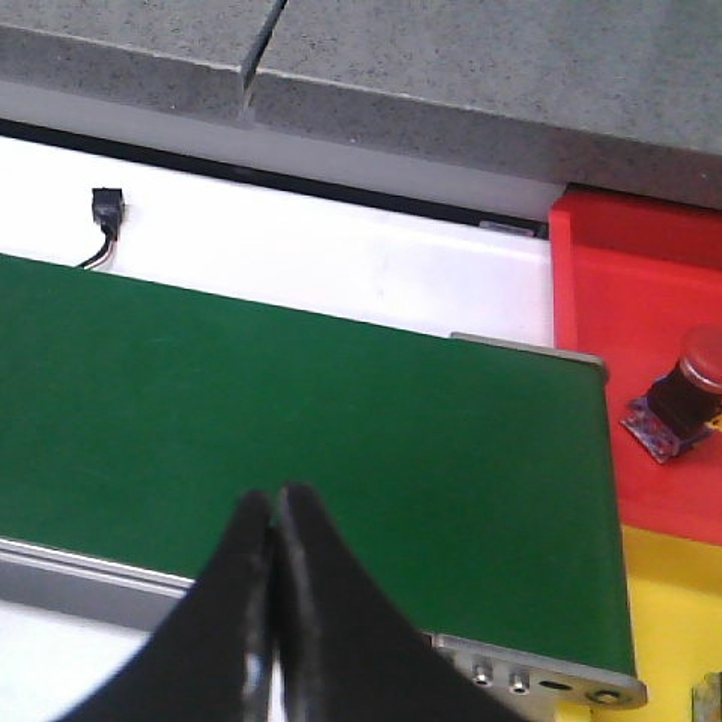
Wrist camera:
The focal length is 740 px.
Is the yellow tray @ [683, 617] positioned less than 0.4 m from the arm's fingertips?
Yes.

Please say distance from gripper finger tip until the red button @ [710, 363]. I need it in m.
About 0.326 m.

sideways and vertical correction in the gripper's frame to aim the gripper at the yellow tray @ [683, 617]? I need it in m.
Right by 0.192 m and down by 0.177 m.

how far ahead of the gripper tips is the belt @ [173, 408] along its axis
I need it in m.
About 0.204 m.

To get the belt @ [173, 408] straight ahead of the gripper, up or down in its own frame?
Down.

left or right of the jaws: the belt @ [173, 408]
Left.

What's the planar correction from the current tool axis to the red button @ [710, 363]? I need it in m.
Right by 0.209 m and down by 0.066 m.

